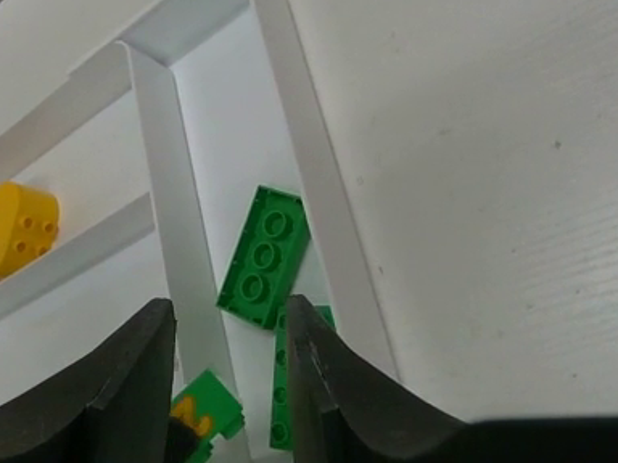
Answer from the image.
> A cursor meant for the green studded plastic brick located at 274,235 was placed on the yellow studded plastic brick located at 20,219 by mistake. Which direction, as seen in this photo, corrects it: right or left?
right
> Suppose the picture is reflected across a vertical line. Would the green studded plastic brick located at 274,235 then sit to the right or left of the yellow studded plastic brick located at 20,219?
left
